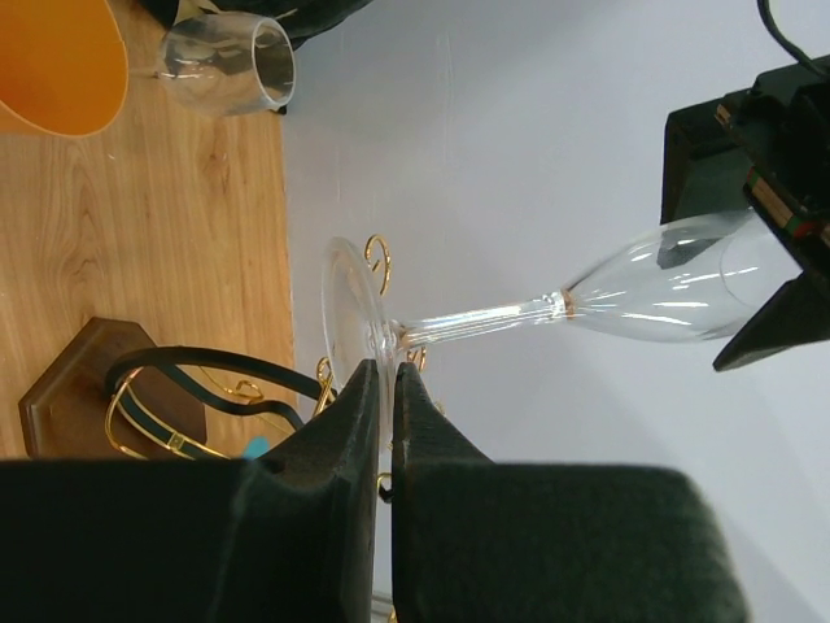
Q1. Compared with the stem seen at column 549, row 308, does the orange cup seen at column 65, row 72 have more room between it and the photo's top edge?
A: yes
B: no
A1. B: no

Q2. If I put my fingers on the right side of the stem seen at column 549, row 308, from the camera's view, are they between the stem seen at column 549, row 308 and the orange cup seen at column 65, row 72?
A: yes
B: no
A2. B: no

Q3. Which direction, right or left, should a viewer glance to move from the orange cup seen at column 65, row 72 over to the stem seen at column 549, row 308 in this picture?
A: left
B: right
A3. B: right

